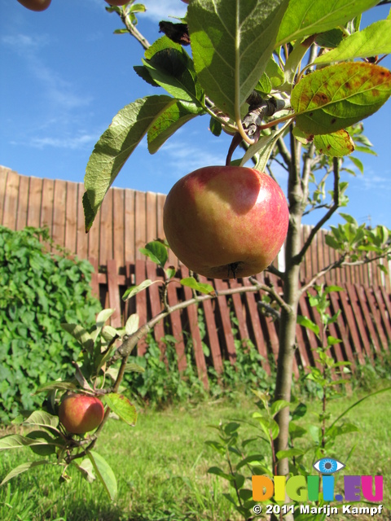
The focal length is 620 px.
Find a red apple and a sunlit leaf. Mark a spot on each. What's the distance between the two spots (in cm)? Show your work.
Red apple: pixel (226, 221), depth ≈ 35.8 cm
Sunlit leaf: pixel (120, 146), depth ≈ 34.8 cm
Gap in the image plane ≈ 7.4 cm
Depth gap = 35.8 - 34.8 = 1.0 cm
Straight-line distance = sqrt(gap in the image plane^2 + depth gap^2) = sqrt(7.4^2 + 1.0^2) = 7.5 cm
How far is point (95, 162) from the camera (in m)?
0.34
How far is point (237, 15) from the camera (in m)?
0.32
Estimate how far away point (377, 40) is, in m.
0.34
